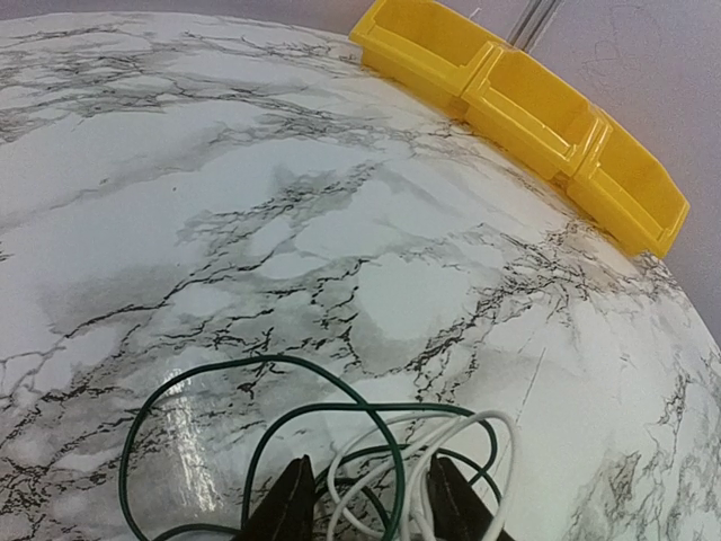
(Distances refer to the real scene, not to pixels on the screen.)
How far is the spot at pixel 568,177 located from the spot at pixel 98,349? around 35.1 cm
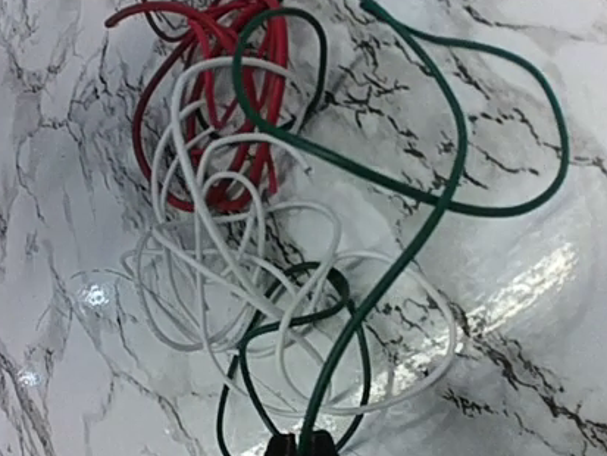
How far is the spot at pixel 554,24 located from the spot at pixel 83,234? around 19.7 cm
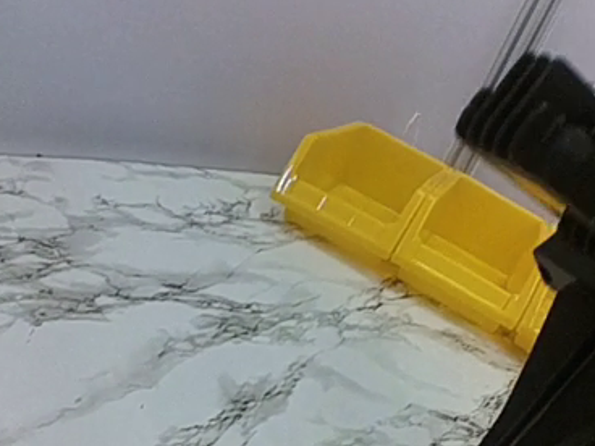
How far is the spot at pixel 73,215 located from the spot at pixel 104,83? around 15.4 cm
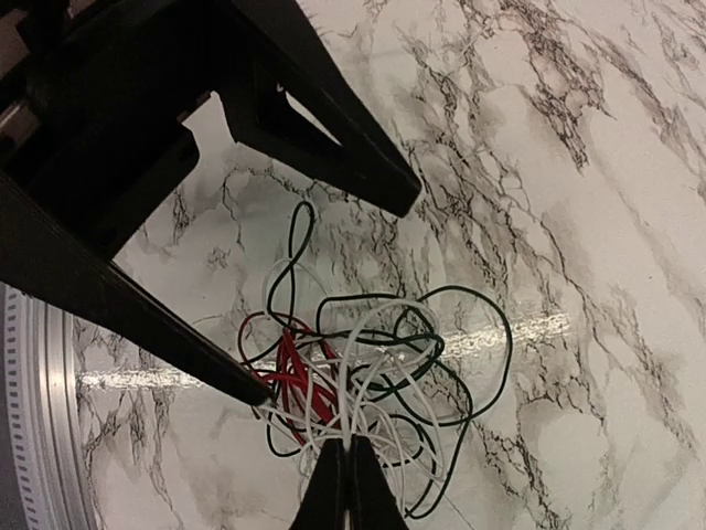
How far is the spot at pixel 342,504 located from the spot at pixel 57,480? around 31.9 cm
